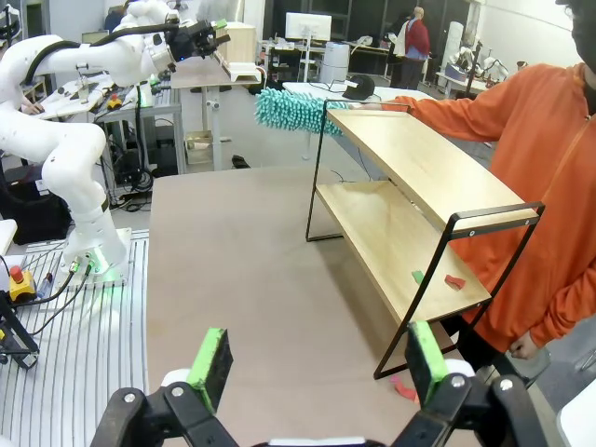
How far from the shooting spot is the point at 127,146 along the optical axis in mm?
2447

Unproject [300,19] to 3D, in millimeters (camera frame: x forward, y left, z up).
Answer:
(4598, -58, 3376)

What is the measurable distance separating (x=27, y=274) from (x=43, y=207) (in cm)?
143.5

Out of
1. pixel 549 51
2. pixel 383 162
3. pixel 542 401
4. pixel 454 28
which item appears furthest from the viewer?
pixel 454 28

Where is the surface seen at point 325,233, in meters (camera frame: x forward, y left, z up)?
(0.876, -0.075, -0.005)

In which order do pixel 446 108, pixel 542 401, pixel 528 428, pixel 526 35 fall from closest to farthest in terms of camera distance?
pixel 528 428 < pixel 446 108 < pixel 542 401 < pixel 526 35

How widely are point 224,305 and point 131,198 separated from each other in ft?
6.895

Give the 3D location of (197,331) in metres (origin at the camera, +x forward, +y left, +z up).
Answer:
(0.609, 0.191, -0.194)

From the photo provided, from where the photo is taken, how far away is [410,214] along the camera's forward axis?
69.4 cm

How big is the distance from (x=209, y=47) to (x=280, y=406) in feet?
2.890

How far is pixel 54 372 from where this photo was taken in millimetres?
601

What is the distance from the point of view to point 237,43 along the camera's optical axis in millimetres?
2078

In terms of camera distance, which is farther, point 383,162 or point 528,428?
point 383,162

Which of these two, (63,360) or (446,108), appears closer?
(63,360)

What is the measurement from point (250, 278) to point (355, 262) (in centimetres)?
25.7

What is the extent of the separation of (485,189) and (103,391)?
0.839m

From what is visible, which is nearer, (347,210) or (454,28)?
(347,210)

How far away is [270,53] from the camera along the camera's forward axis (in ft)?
15.758

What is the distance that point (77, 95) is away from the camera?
2.052 m

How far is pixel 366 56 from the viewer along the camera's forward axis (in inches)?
247.01

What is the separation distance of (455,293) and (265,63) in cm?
516.7

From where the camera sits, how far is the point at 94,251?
2.682 feet

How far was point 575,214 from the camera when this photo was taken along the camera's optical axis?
1.446 feet
